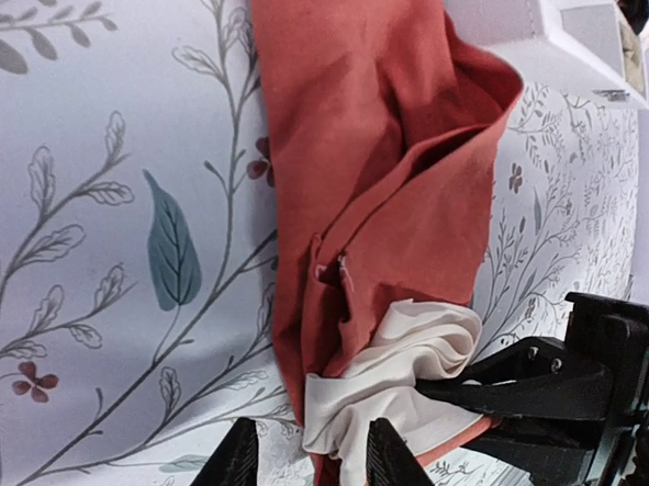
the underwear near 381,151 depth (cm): 11.1
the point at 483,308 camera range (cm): 18.3
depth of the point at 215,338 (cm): 9.9
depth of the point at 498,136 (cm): 11.9
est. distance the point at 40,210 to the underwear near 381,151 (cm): 9.4
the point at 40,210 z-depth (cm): 6.7
